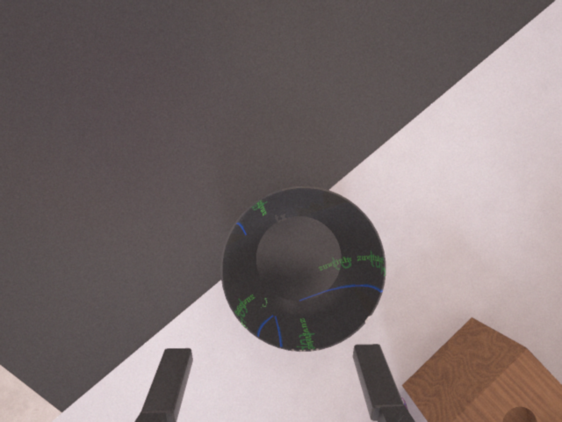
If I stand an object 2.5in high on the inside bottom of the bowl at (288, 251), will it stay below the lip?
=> no
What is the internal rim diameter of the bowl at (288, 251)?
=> 3.5in
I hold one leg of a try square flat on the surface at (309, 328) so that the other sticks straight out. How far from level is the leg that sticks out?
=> 26°
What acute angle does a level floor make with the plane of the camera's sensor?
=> 1°
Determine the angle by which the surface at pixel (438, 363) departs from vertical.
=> 0°
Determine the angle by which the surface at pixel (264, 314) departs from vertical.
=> 31°
